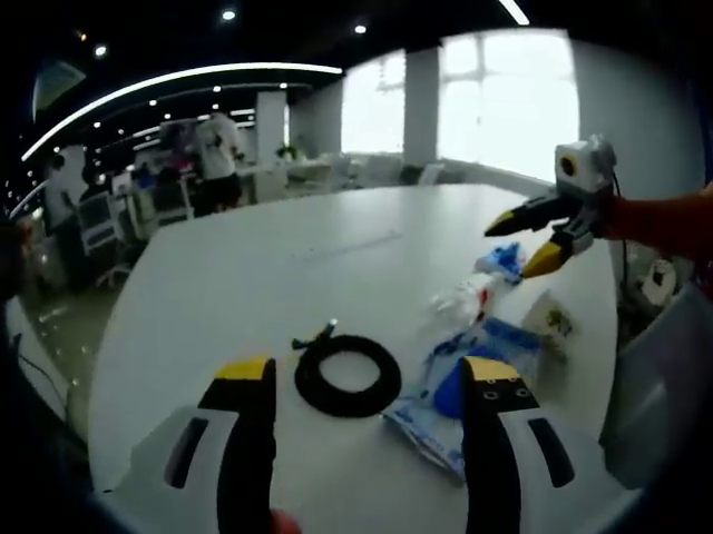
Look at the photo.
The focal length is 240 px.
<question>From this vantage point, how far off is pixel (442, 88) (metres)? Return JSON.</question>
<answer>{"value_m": 2.333}</answer>
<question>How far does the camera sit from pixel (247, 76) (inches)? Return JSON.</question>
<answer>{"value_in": 132.1}</answer>
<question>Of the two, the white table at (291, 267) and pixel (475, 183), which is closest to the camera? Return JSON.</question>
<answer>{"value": "white table at (291, 267)"}</answer>
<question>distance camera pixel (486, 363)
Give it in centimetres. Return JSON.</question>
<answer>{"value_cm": 9.5}</answer>
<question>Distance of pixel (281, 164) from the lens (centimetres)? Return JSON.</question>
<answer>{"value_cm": 297.5}</answer>
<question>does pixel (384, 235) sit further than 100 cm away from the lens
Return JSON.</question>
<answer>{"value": false}</answer>
